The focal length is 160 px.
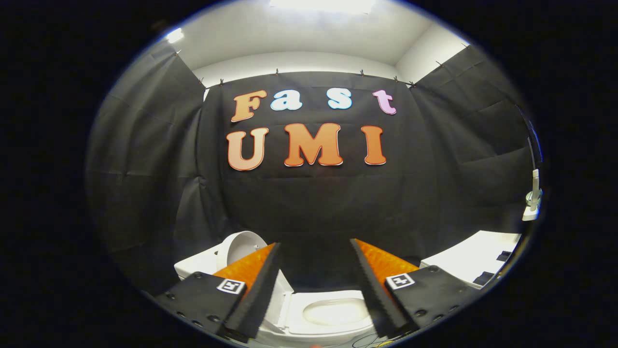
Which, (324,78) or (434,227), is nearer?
(434,227)

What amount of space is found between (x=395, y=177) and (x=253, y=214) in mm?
1091

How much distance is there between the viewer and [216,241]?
1.10 meters

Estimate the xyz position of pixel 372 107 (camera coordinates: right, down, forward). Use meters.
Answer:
(0.490, -0.704, 1.142)

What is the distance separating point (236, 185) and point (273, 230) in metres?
0.47

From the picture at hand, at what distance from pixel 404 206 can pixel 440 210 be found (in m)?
0.39

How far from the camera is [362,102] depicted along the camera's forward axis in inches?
44.95

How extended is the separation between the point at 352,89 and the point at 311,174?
948 mm

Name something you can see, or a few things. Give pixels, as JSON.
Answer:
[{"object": "white toilet", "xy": [333, 311]}, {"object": "white fixture", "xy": [533, 199]}, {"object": "white counter", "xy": [475, 258]}, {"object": "tank", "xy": [198, 264]}]

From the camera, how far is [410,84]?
3.900 feet

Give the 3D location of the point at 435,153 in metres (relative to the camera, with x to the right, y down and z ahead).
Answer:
(1.036, -0.260, 1.053)

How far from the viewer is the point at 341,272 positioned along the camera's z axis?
102.0 cm

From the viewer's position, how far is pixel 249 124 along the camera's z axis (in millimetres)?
1110

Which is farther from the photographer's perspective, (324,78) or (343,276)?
(324,78)

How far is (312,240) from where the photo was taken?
1036 mm

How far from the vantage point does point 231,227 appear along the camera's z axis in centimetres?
108.5

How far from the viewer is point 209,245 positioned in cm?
103.7
